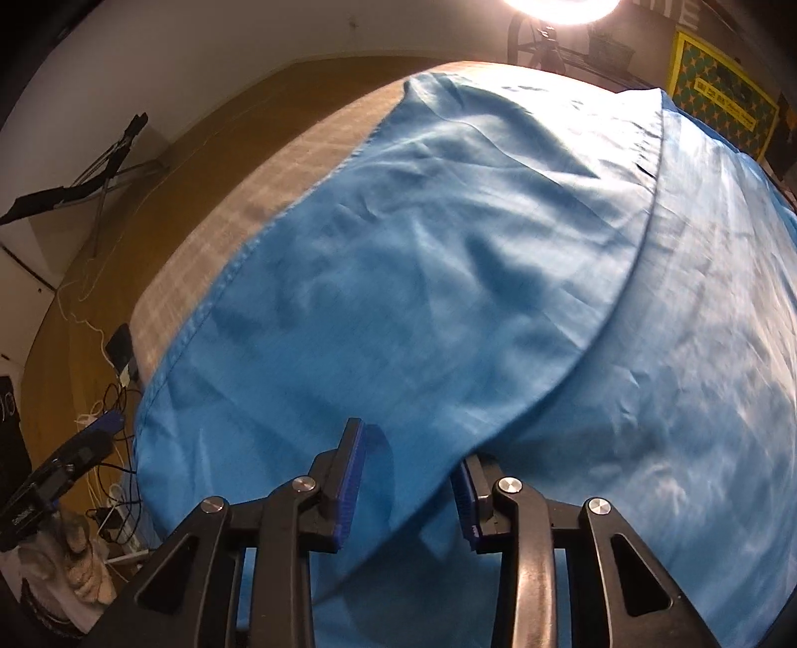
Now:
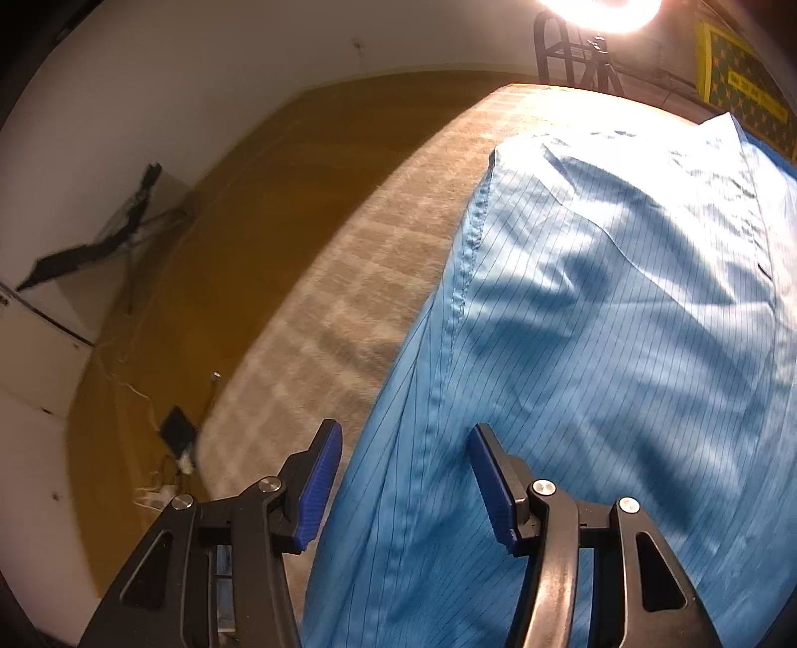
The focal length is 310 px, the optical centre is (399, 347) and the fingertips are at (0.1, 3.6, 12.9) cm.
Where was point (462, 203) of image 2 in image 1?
[372, 126]
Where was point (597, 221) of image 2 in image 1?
[471, 122]
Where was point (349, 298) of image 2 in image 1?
[272, 184]
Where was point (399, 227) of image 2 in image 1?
[321, 142]
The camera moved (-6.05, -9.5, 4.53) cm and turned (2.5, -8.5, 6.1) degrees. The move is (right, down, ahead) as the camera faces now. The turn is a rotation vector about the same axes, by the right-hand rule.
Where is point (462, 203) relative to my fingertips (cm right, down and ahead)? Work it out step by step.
Same point in image 1: (372, 126)
Lens distortion: too large to triangulate
Depth ≈ 22.0 cm
Right of the camera ≈ 4.9 cm
Down from the camera ≈ -11.3 cm
Offset = (right, down, depth) − fingertips = (4.9, -11.3, 22.0) − (0.1, 3.6, 12.9) = (4.8, -14.9, 9.1) cm
Would the fingertips close on that exact spot? no
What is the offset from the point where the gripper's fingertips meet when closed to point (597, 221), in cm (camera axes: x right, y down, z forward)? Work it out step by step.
Same point in image 1: (471, 122)
Lens distortion: too large to triangulate
Depth ≈ 15.7 cm
Right of the camera ≈ 12.7 cm
Down from the camera ≈ -8.1 cm
Offset = (right, down, depth) − fingertips = (12.7, -8.1, 15.7) − (0.1, 3.6, 12.9) = (12.6, -11.7, 2.8) cm
Would the fingertips close on that exact spot? no
